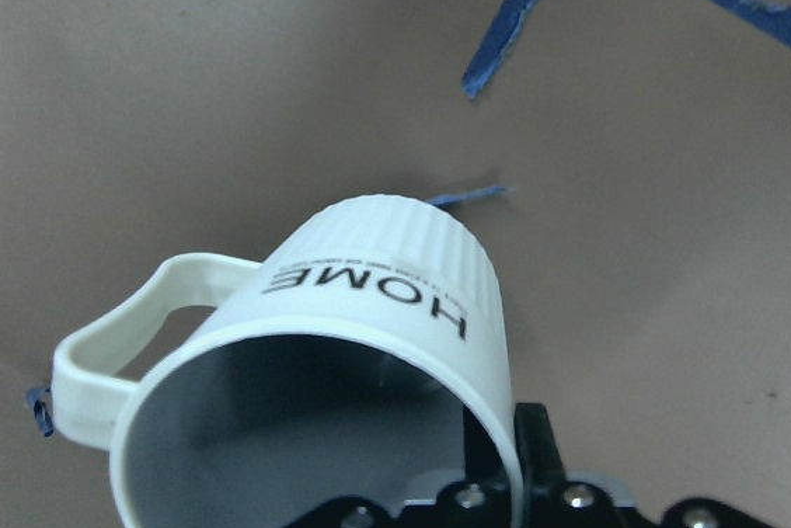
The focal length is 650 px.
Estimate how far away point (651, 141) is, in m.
0.210
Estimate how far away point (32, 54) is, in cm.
21.1
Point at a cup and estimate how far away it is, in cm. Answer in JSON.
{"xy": [328, 381], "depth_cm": 21.3}
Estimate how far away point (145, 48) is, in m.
0.209
